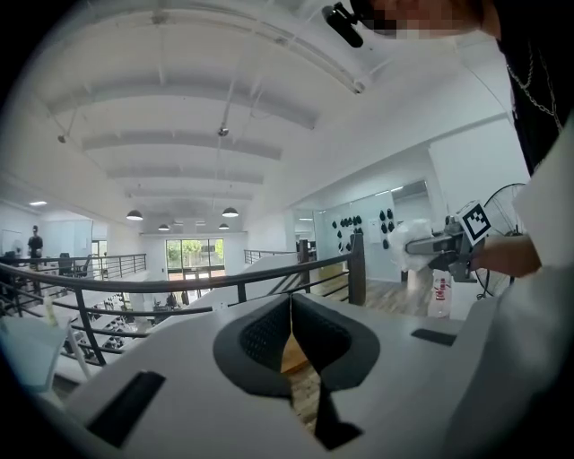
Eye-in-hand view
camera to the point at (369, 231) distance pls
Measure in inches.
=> 135.9 in
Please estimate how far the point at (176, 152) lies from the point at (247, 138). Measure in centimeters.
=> 196.9 cm
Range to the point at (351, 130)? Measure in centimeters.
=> 178.2 cm
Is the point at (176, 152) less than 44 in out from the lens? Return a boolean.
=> false
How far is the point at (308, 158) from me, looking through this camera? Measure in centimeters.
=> 267.8 cm
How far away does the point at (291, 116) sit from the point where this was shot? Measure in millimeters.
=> 2125 mm
